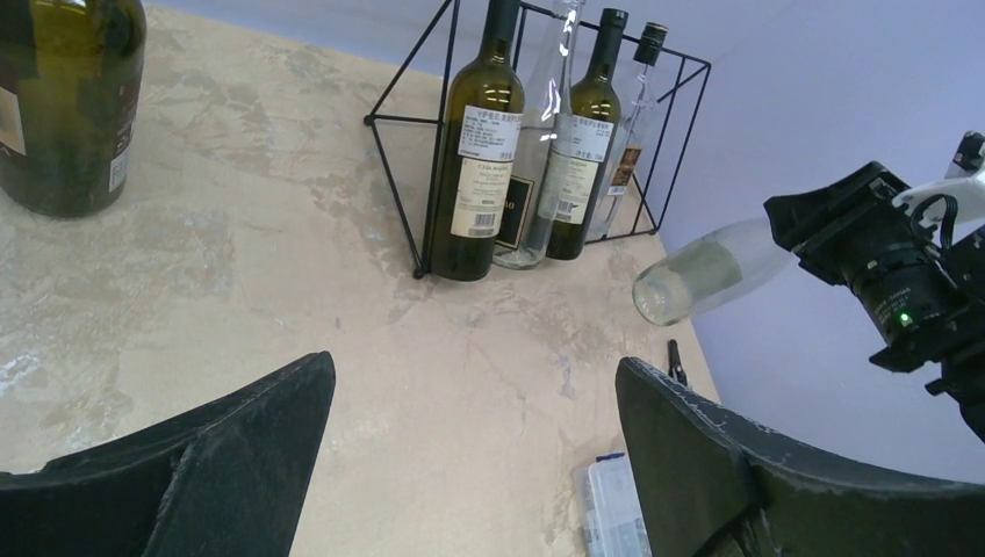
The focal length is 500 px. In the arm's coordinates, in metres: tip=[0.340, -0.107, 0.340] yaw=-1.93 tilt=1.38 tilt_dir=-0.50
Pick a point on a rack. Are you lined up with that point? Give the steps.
Rack: pixel (422, 266)
Where the gripper would land, going straight down: (233, 477)
Offset right in the picture: about 0.133 m
Offset up in the picture: about 0.222 m
Picture right, in the arm's axes = (cos(yaw), sin(yaw)) = (cos(-1.93), sin(-1.93)) = (-0.352, -0.936)
Picture up, in the arm's axes = (-sin(yaw), cos(yaw)) = (0.936, -0.352)
Move = offset right * picture right + offset up * picture up = 0.133 * (-0.352, -0.936) + 0.222 * (0.936, -0.352) = (0.161, -0.203) m
Target = tip + move = (0.340, -0.107) + (0.161, -0.203) = (0.501, -0.310) m
Length of the move = sqrt(0.161^2 + (-0.203)^2) = 0.259 m
Lined up (within 0.02 m)? 0.259 >= 0.02, so no
